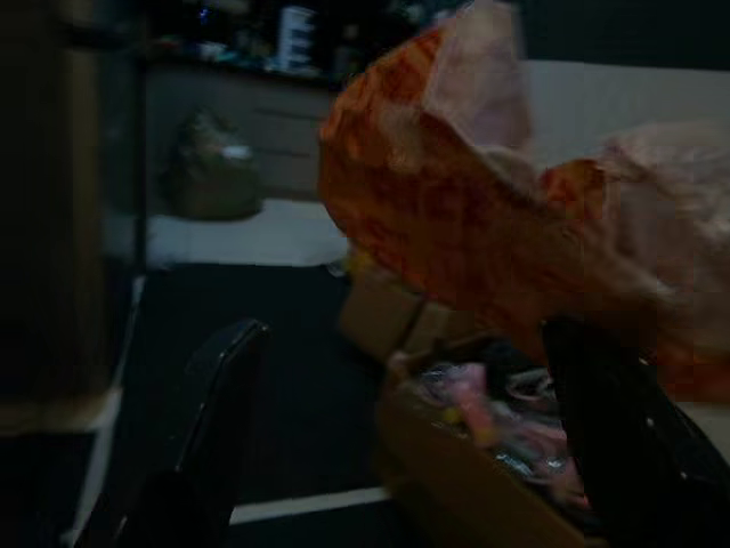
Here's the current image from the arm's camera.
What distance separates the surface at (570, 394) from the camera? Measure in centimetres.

Looks like 9.2 centimetres.

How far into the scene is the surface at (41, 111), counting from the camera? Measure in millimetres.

It's roughly 896 millimetres from the lens.

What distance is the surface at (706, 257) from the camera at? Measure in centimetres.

I'd estimate 8.7 centimetres.

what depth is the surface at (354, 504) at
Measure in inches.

40.2 inches from the camera.

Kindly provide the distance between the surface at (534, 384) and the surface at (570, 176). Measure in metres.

Best guess: 1.035 metres.

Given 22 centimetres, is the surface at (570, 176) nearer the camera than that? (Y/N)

Y

